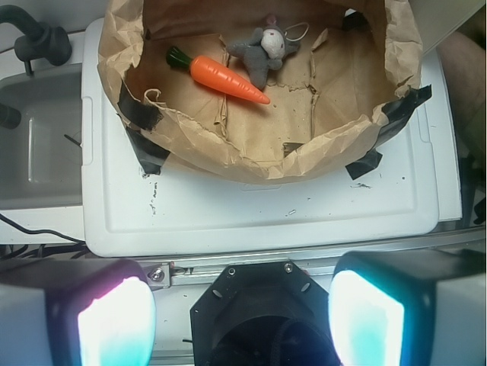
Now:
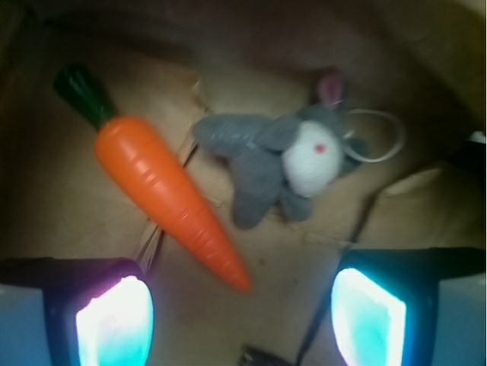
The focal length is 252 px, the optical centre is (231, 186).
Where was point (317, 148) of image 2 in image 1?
[271, 34]
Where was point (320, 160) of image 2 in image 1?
[273, 37]
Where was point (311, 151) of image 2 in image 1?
[269, 35]
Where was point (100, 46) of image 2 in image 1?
[174, 41]
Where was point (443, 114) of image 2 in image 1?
[324, 11]
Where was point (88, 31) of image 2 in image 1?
[167, 37]
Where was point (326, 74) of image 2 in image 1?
[268, 17]
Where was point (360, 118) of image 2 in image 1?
[292, 30]
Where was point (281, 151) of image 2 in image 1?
[259, 42]
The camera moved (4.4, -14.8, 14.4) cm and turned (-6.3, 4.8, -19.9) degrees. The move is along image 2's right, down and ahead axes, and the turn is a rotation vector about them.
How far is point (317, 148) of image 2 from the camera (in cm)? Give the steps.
Match in image 1: (271, 34)
Lens distortion: small
Without the rotation = (271, 34) rotated by (6.3, -4.8, 19.9) degrees = (309, 18)
Disparity in y = 18 - 148 = -130 px
Pixels from centre = 18 - 186 = -168 px
Depth = (focal length × move down - pixels from centre × move ahead) / disparity = (252 × (-14.8) - (-168) × 14.4) / (-130) = (-3729.6 - (-2419.2)) / (-130) = -1310.4 / (-130) = 10.1 cm
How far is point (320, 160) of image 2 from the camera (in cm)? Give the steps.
Match in image 1: (273, 37)
Lens distortion: small
Without the rotation = (273, 37) rotated by (6.3, -4.8, 19.9) degrees = (309, 22)
Disparity in y = 22 - 160 = -138 px
Pixels from centre = 22 - 186 = -164 px
Depth = (focal length × move down - pixels from centre × move ahead) / disparity = (252 × (-14.8) - (-164) × 14.4) / (-138) = (-3729.6 - (-2361.6)) / (-138) = -1368 / (-138) = 9.9 cm
